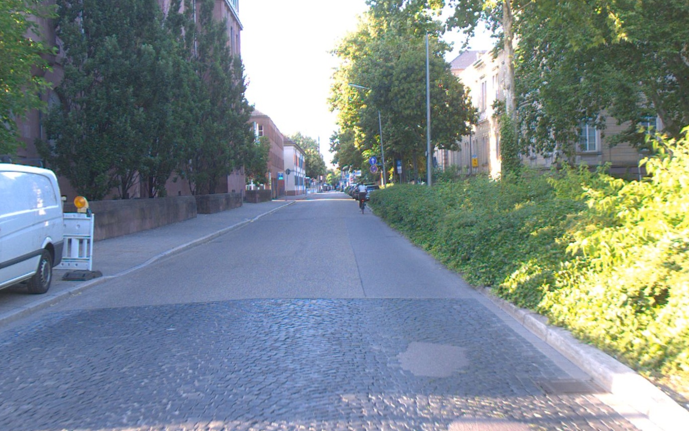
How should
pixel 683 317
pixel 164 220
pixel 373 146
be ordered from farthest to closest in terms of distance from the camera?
pixel 373 146, pixel 164 220, pixel 683 317

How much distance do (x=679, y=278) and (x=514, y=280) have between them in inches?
143

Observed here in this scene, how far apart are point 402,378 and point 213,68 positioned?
142 feet

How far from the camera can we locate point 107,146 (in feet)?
84.8

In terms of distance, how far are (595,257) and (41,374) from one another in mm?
5865

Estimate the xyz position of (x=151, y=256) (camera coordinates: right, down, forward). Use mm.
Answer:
(-4968, 994, 20995)

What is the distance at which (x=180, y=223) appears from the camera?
3597cm

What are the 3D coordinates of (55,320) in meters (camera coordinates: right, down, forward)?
(-3.99, 1.38, 11.32)

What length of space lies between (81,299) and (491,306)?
21.6 feet

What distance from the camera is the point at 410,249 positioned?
2173 cm

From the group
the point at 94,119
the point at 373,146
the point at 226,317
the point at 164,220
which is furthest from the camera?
the point at 373,146

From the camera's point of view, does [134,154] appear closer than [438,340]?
No

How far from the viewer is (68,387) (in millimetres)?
7223

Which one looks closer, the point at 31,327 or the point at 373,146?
the point at 31,327

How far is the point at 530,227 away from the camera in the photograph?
12591 mm

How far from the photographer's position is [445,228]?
1677 cm

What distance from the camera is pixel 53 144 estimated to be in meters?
25.3

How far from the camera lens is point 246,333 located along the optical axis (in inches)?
364

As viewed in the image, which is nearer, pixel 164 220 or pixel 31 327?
pixel 31 327

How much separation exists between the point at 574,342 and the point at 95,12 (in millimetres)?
21572

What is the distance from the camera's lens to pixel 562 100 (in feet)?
144

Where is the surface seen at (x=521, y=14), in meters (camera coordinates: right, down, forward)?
(5.01, -5.42, 22.85)

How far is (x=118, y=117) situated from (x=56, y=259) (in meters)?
13.8
